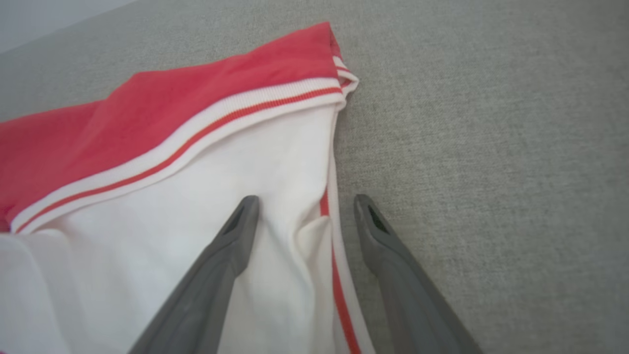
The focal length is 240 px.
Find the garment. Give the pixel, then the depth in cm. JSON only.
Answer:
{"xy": [172, 99], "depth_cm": 11.6}

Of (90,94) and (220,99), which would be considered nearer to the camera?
(220,99)

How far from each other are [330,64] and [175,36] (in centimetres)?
13.8

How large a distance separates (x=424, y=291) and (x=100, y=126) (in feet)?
0.518

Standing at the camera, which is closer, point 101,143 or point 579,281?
point 579,281

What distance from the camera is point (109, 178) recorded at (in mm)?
109

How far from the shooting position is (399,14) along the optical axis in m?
0.139

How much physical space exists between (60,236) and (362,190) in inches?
5.47

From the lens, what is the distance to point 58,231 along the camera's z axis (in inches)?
4.22

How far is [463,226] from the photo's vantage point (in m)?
0.082

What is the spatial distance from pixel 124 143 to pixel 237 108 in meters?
0.062

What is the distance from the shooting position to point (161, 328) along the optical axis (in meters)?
0.054

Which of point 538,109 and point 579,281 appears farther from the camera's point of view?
point 538,109

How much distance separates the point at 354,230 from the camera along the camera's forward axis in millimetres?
91

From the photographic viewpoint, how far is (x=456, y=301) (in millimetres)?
73

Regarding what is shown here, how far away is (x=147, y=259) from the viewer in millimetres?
100

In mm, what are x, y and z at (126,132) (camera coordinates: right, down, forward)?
(-91, -21, 115)

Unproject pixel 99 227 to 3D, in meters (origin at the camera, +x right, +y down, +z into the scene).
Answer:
(-0.098, 0.024, 0.107)
